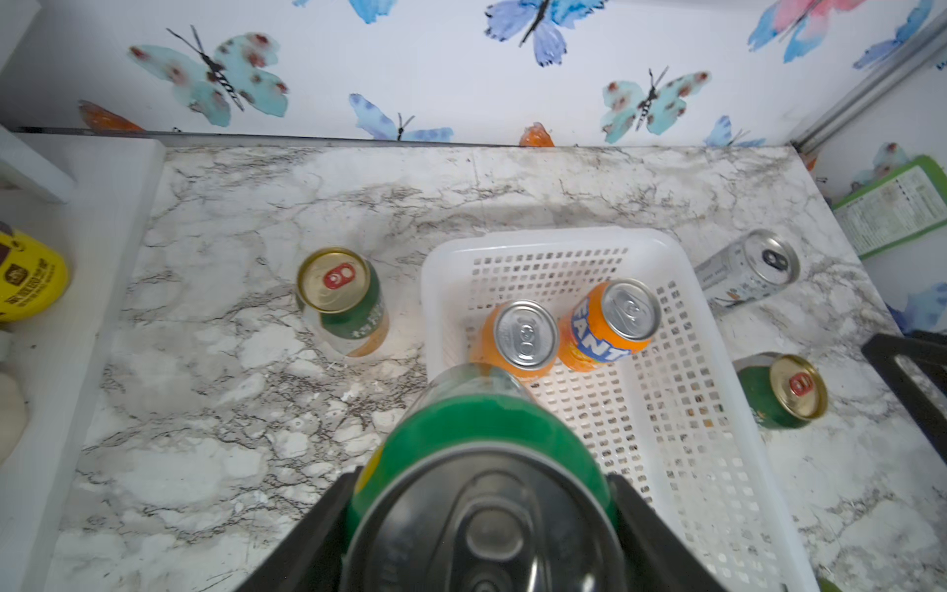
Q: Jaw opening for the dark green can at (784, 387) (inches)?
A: 2.7 inches.
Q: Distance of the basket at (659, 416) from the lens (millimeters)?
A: 340 millimeters.
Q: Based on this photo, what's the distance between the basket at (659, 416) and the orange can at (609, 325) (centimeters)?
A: 13.7 centimeters.
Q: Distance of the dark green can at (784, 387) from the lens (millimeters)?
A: 292 millimeters.
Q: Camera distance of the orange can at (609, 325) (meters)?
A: 0.273 meters.
